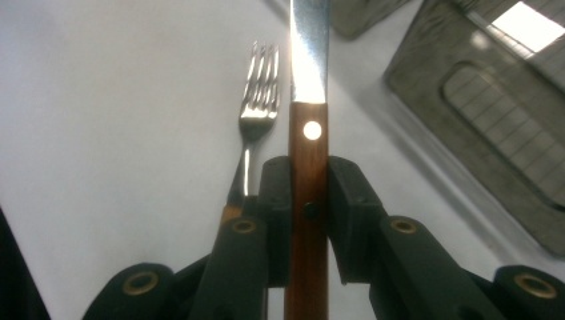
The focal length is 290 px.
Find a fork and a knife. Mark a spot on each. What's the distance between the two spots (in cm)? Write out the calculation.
Fork: pixel (259, 108), depth ≈ 19.3 cm
Knife: pixel (307, 112), depth ≈ 8.3 cm
Offset across the image ≈ 3.0 cm
Depth offset = 19.3 − 8.3 = 11.0 cm
Total distance = √(offset across the image² + depth offset²) = √(3.0² + 11.0²) = 11.4 cm
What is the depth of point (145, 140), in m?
0.189
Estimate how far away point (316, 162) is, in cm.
8.3
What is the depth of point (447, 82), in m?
0.147
